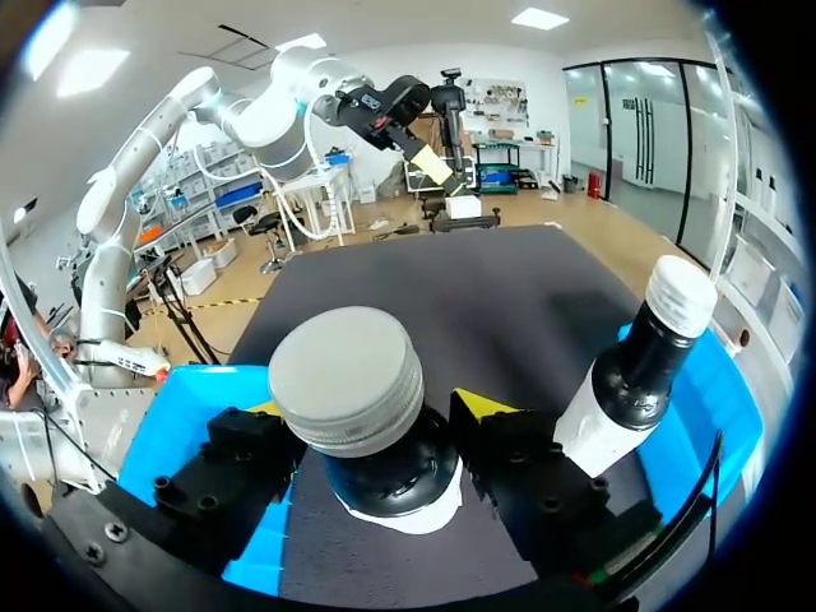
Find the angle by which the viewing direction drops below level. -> 37 deg
